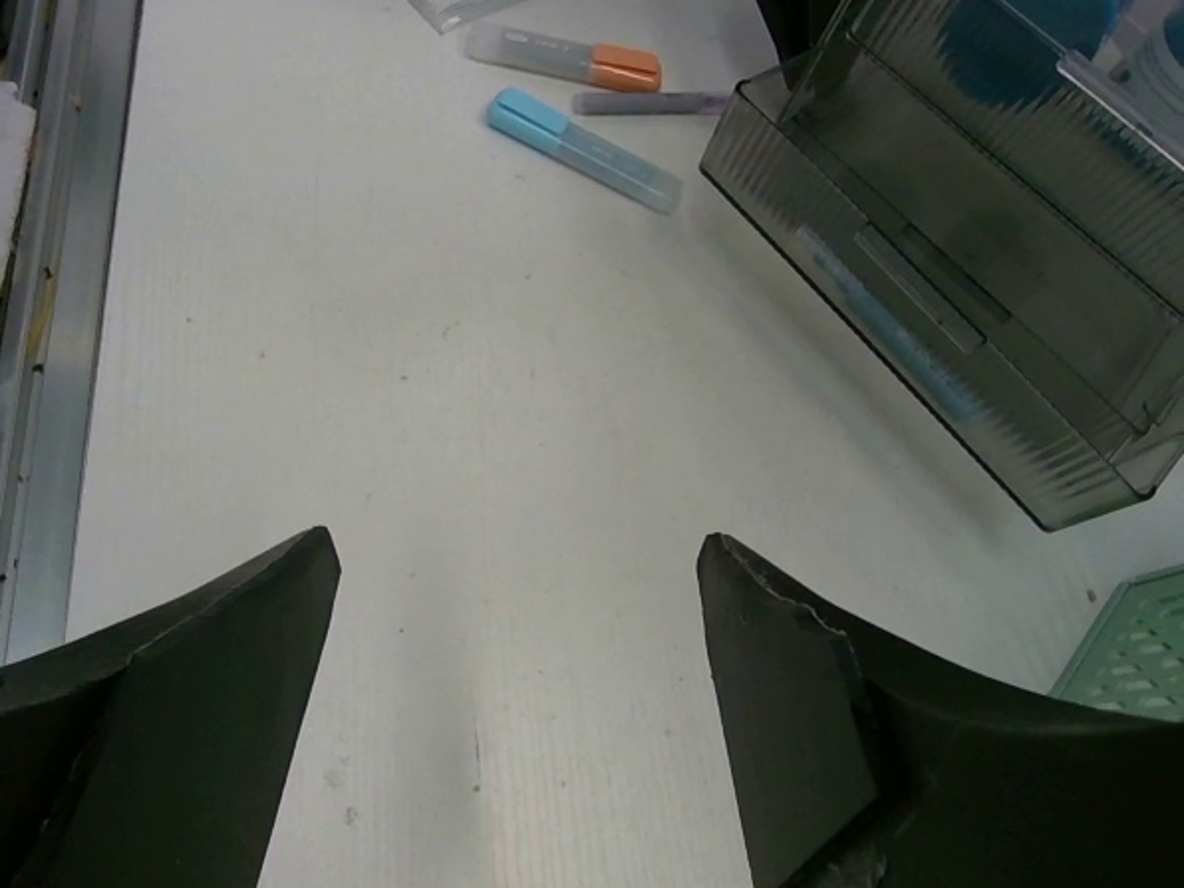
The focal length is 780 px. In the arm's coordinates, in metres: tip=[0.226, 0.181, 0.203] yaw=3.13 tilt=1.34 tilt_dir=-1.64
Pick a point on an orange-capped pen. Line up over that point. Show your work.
Orange-capped pen: pixel (602, 66)
Where the gripper would land: (426, 701)
Offset right in the picture ≈ 0.076 m
Offset up in the picture ≈ 0.366 m
Picture right, in the arm's axes = (cos(yaw), sin(yaw)) = (cos(3.13), sin(3.13)) = (-1.000, 0.012)
Picture up, in the arm's axes = (-sin(yaw), cos(yaw)) = (-0.012, -1.000)
Move = offset right × picture right + offset up × picture up = 0.076 × (-1.000, 0.012) + 0.366 × (-0.012, -1.000) = (-0.080, -0.365) m
Target = tip + move = (0.226, 0.181) + (-0.080, -0.365) = (0.146, -0.184) m
Distance to move = √((-0.080)² + (-0.365)²) = 0.374 m
Lined up to begin with (within 0.02 m)? 0.374 ≥ 0.02, so no
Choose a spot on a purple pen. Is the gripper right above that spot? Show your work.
Purple pen: pixel (692, 102)
Where the gripper would land: (426, 701)
Offset right in the picture ≈ 0.135 m
Offset up in the picture ≈ 0.359 m
Picture right, in the arm's axes = (cos(yaw), sin(yaw)) = (cos(3.13), sin(3.13)) = (-1.000, 0.012)
Picture up, in the arm's axes = (-sin(yaw), cos(yaw)) = (-0.012, -1.000)
Move = offset right × picture right + offset up × picture up = 0.135 × (-1.000, 0.012) + 0.359 × (-0.012, -1.000) = (-0.139, -0.357) m
Target = tip + move = (0.226, 0.181) + (-0.139, -0.357) = (0.087, -0.176) m
Distance to move = √((-0.139)² + (-0.357)²) = 0.383 m
Lined up (within 0.02 m)? 0.383 ≥ 0.02, so no
